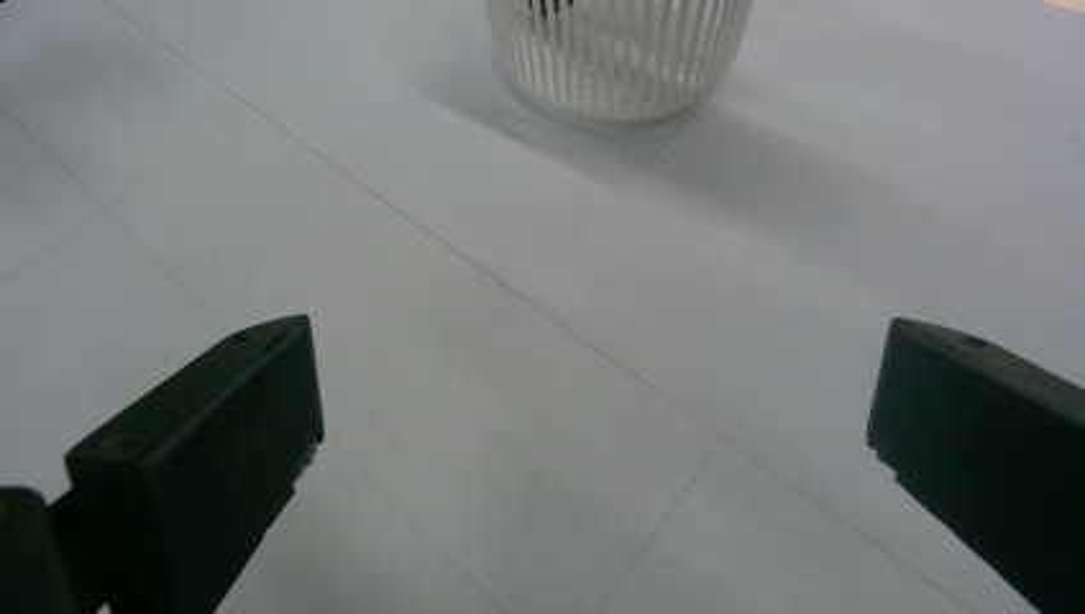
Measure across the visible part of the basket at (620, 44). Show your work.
Physical size ≈ 11.7 cm
Edge pixels: (497, 63), (733, 63)
Size in pixels = 733 − 497 = 236 px
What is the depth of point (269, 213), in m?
0.272
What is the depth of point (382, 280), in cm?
24.6
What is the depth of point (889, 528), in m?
0.179
